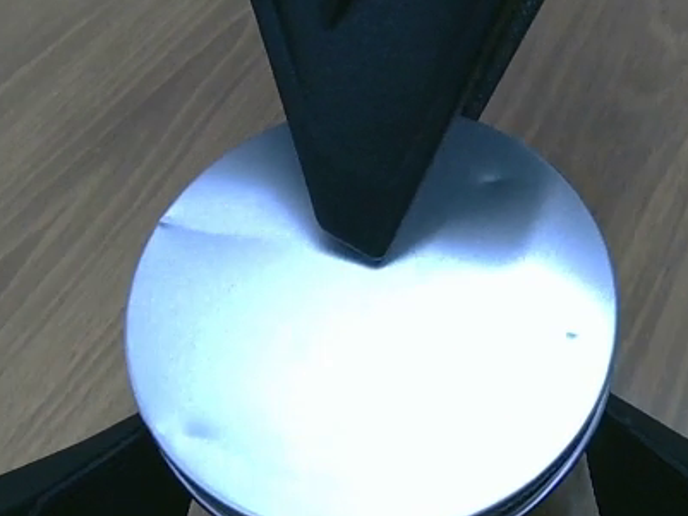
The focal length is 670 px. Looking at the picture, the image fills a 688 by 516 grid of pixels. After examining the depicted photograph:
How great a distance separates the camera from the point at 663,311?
6.72 inches

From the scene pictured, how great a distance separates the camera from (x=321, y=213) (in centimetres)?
11.2

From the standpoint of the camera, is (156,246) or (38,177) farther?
(38,177)

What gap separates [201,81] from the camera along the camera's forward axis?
0.793 feet

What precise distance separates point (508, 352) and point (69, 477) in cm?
6.6

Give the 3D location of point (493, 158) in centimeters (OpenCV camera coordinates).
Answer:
(2.7, -1.8, 12.1)

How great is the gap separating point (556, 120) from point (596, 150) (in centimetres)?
1.7

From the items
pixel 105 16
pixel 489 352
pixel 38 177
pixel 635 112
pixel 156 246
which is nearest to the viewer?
pixel 489 352

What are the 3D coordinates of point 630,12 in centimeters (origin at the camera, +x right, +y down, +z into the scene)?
(10.0, -8.6, 23.2)

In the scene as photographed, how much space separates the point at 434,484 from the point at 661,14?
0.205 metres

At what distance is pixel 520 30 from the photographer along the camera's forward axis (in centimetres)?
15.5

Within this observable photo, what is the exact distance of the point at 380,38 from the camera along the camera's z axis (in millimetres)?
102

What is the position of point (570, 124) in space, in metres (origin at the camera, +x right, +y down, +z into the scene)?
(0.071, -0.042, 0.209)

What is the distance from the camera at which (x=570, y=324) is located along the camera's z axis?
0.334 ft

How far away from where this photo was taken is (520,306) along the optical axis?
0.343 feet

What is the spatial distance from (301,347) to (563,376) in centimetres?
4.1

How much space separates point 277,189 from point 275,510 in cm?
5.6

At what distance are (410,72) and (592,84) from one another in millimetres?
138

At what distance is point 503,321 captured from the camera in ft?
0.340

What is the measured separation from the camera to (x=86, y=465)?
10.2 centimetres

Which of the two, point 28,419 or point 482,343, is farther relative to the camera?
point 28,419

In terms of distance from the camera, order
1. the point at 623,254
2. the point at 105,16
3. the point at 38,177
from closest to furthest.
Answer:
the point at 623,254, the point at 38,177, the point at 105,16

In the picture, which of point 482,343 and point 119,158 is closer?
point 482,343
